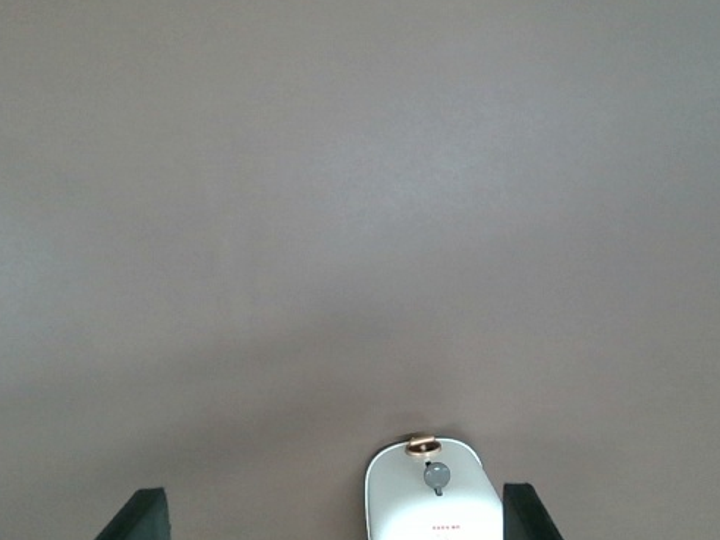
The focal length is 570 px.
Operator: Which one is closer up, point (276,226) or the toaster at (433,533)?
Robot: Of point (276,226) and the toaster at (433,533), the camera is closer to the toaster at (433,533).
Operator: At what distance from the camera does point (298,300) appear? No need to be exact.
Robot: Relative to the camera, point (298,300) sits at a depth of 64 cm.
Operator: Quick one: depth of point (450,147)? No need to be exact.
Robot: From the lens, point (450,147) is about 62 cm away.
